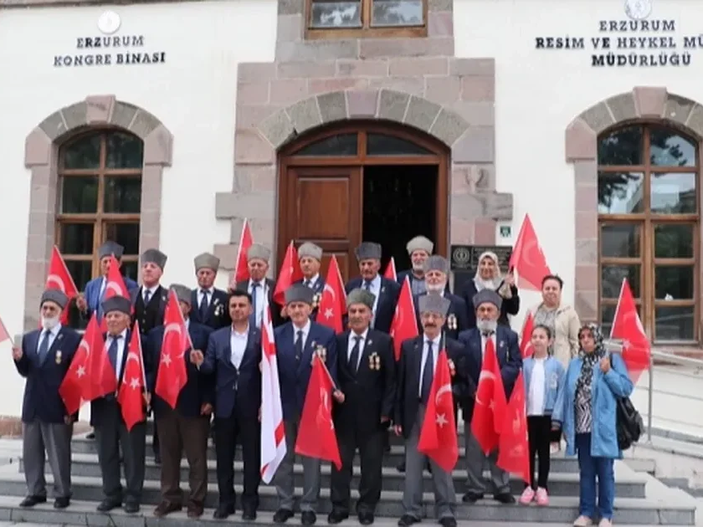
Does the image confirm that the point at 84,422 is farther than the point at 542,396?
Yes

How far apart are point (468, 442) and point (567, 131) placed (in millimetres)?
4101

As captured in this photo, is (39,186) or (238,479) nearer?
(238,479)

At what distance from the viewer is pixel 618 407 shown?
642 centimetres

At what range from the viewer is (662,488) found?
292 inches

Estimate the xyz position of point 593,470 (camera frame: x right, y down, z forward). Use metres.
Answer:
(1.84, 1.58, 6.51)

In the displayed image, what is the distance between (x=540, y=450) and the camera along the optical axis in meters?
6.80

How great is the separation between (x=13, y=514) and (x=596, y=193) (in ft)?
21.4

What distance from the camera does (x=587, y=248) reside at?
9.30 metres

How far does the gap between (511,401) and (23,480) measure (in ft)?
14.0

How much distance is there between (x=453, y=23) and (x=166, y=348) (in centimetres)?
528

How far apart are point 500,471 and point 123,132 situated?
625 centimetres

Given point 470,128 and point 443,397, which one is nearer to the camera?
point 443,397

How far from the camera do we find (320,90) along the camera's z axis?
32.5 feet

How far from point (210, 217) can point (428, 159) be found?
8.49 feet

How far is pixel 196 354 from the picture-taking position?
6646mm

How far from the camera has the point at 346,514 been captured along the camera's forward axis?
21.8 ft

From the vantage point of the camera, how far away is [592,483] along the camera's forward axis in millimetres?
6546

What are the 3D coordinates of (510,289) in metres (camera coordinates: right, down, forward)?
(1.35, 0.22, 7.29)

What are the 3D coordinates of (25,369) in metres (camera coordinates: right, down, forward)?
(-2.65, 0.86, 7.01)

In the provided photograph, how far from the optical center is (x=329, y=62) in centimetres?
990
